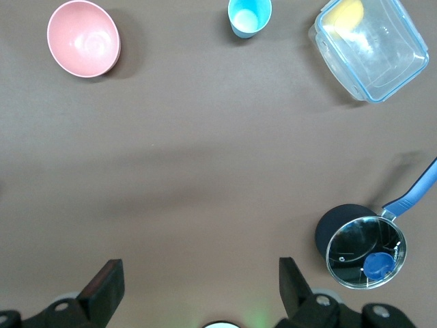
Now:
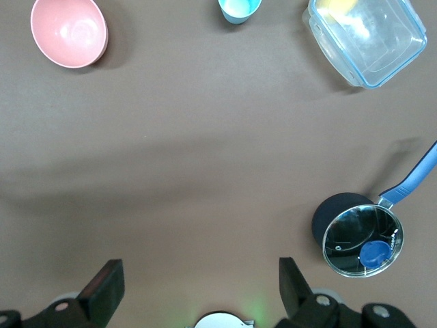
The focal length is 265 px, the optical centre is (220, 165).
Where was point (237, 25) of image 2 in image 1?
[246, 39]
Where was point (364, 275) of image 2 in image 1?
[367, 287]
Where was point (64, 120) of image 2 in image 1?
[74, 127]
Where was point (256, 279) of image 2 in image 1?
[259, 289]
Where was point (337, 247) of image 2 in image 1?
[341, 258]
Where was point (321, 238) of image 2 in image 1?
[324, 249]
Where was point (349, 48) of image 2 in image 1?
[354, 63]
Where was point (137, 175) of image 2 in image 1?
[143, 182]
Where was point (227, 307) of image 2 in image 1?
[229, 317]
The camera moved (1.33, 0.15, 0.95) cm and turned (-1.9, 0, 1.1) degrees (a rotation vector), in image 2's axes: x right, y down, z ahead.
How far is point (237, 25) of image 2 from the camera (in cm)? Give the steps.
Same point in image 1: (246, 39)
Lens distortion: small
With the camera's turn undone = (246, 39) rotated by (1.9, 0, -1.1) degrees = (244, 28)
Shift in x = 244 − 237 = 7 px, too small to triangulate
Depth ≈ 52.4 cm
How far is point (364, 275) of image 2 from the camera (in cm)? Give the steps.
Same point in image 1: (367, 287)
Lens distortion: small
With the camera's turn undone = (367, 287) rotated by (1.9, 0, -1.1) degrees = (367, 274)
Shift in x = 367 − 364 = 3 px, too small to triangulate
Depth ≈ 57.6 cm
